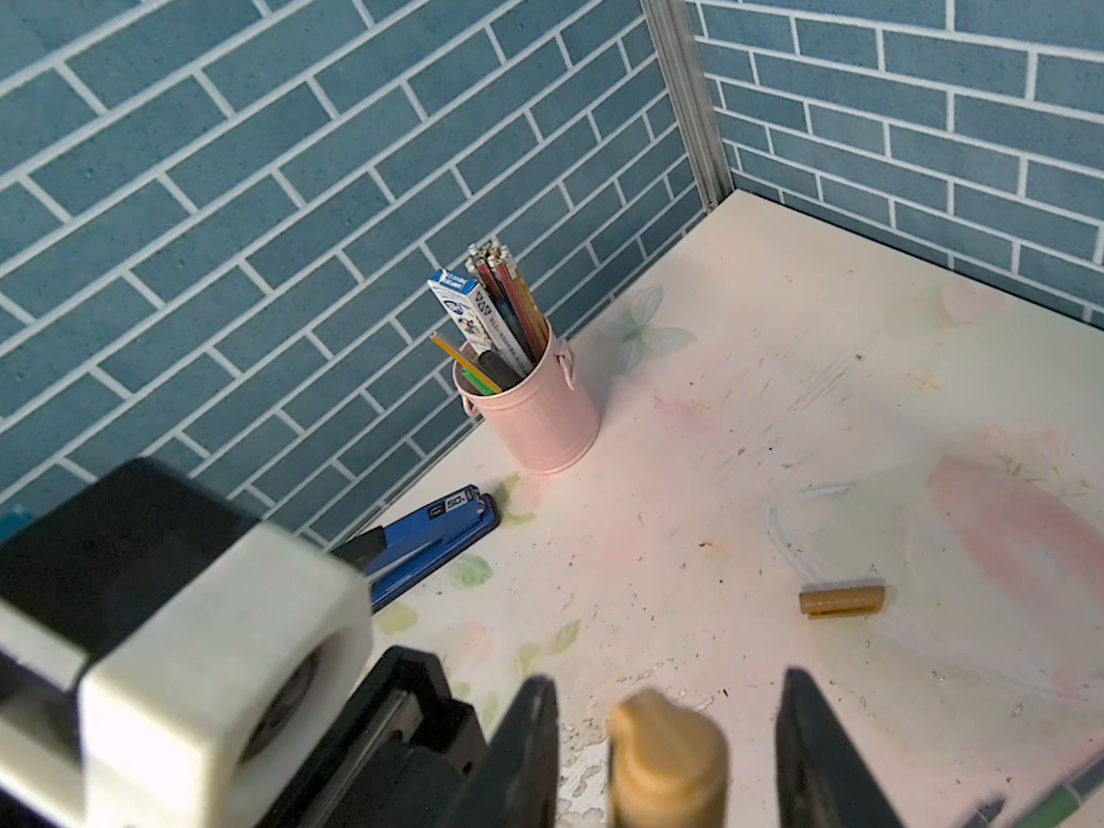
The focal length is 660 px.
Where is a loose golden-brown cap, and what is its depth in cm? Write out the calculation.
Location: (843, 602)
Edge pixels: (799, 605), (886, 596)
Apparent span = sqrt((886 - 799)**2 + (605 - 596)**2) = 87 px
Real span ~ 5.9 cm
Depth = focal length * real span / apparent span = 660 * 5.9 / 87 = 44.8 cm
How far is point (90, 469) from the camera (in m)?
0.52
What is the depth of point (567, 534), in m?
0.56
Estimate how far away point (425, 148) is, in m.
0.60
